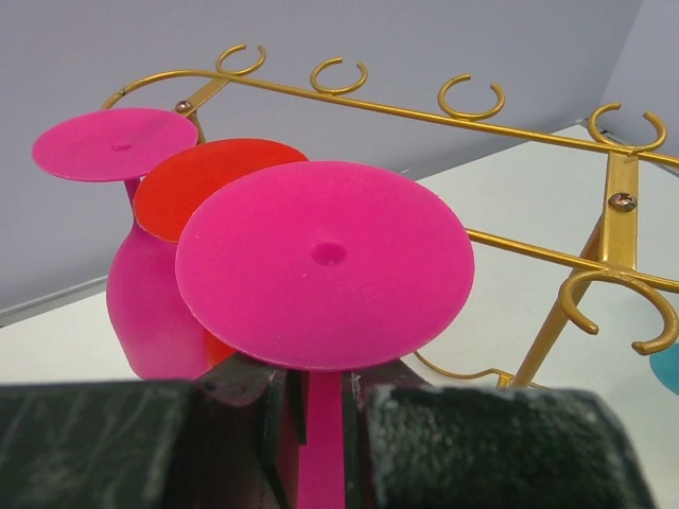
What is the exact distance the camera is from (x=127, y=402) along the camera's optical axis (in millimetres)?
33

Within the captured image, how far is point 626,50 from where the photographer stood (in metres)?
0.78

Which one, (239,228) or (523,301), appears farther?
(523,301)

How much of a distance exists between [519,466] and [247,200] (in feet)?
0.32

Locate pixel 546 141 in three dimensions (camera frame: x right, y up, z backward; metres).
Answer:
(0.098, 0.057, -0.200)

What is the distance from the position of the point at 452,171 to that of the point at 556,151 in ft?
0.70

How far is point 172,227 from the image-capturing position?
157 millimetres

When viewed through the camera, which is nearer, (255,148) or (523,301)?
(255,148)

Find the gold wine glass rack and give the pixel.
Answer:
(619, 212)

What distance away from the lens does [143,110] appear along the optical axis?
228 mm

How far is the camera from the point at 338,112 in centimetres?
60.7

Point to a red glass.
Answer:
(202,186)

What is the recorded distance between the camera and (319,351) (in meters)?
0.08

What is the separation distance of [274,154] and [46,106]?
39.9 centimetres

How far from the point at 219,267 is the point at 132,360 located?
22.5 cm

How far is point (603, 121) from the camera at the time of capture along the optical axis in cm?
87.1

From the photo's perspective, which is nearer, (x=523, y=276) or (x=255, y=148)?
(x=255, y=148)

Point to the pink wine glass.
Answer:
(324,265)

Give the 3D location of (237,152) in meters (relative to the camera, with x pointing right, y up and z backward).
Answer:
(-0.049, 0.049, -0.190)

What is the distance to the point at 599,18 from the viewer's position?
0.71 m
